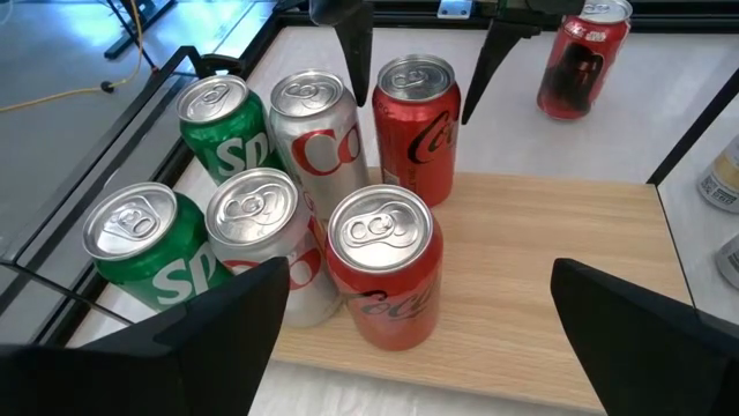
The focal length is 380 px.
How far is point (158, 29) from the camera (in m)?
2.933
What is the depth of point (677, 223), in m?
0.365
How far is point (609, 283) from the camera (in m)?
0.083
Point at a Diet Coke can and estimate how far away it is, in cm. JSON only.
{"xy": [262, 225], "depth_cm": 20.5}
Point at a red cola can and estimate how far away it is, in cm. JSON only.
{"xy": [386, 240], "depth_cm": 19.0}
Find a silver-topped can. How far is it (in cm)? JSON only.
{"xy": [144, 235], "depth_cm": 21.0}
